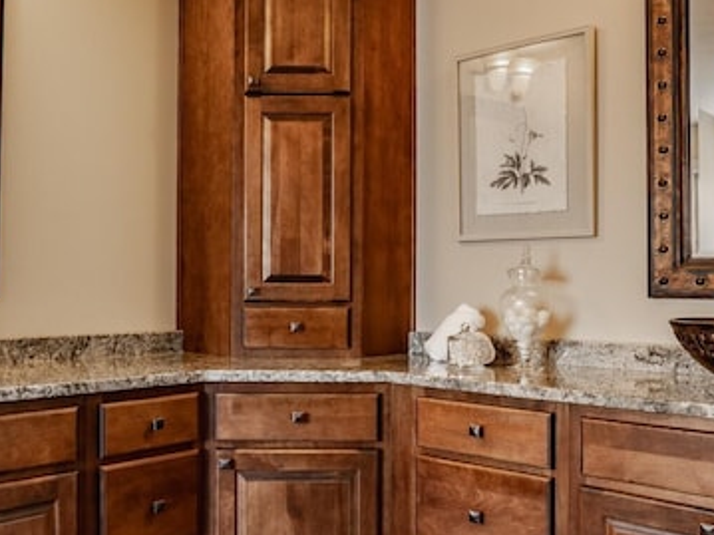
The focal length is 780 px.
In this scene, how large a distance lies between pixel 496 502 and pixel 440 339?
2.19 feet

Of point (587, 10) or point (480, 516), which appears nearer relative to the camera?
point (480, 516)

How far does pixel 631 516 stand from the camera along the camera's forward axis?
1829 millimetres

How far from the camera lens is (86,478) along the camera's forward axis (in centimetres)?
203

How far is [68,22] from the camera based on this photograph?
2644mm

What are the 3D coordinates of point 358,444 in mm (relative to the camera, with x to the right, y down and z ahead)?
(5, 523, 2309)

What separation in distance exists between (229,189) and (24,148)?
675 millimetres

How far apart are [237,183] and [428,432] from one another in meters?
1.09

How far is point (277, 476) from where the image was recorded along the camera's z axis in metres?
2.29

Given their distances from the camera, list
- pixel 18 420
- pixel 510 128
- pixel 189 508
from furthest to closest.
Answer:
pixel 510 128
pixel 189 508
pixel 18 420

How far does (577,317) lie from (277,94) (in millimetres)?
1241

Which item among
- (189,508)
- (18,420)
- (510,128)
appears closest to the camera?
(18,420)

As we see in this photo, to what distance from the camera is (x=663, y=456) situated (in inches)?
70.1

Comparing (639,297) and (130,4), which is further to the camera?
(130,4)

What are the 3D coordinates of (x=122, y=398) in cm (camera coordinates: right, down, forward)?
(-64, 36, 211)

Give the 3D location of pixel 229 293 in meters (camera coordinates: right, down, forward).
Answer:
(-0.44, 0.09, 2.71)

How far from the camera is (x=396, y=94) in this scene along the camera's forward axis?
9.39ft

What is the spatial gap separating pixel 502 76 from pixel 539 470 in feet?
4.51

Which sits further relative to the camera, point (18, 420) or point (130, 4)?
point (130, 4)

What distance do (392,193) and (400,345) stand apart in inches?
21.6

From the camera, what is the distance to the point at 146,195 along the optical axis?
2.84 metres

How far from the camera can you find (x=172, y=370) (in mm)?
2285

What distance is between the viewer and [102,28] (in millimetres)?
2732
